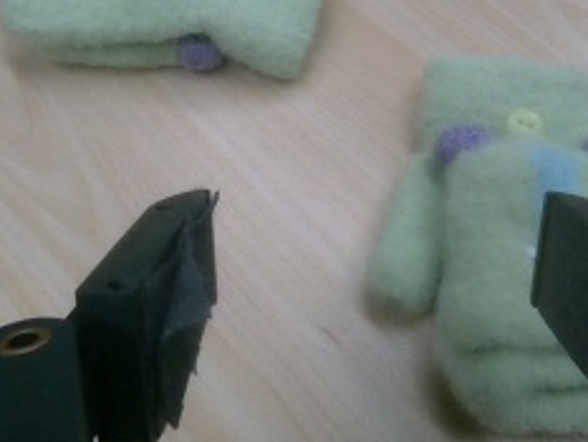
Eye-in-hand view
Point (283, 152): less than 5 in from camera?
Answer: No
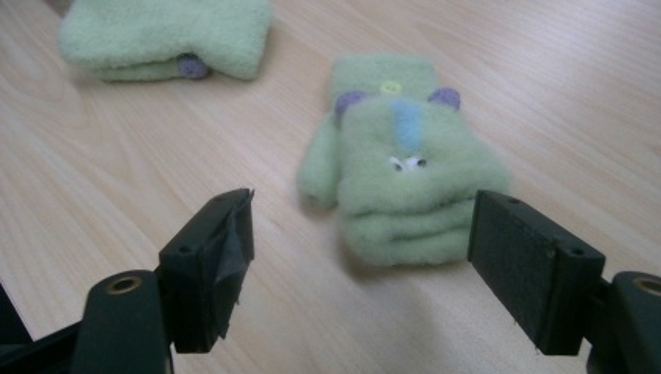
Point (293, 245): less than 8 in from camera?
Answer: Yes
